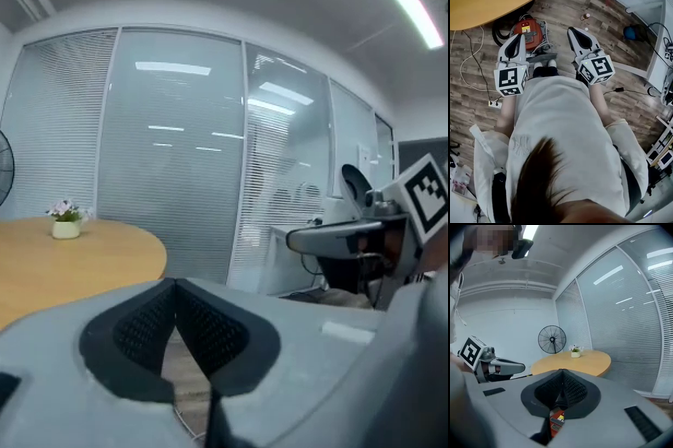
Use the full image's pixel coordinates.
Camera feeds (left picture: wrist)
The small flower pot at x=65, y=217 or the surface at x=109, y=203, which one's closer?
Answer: the small flower pot at x=65, y=217
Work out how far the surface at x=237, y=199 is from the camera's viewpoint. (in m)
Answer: 1.309m
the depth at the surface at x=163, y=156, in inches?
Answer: 40.4in
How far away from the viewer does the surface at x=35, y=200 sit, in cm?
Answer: 71.8cm
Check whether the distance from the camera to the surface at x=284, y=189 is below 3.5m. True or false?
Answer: true
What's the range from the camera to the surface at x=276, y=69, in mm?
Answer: 1199mm
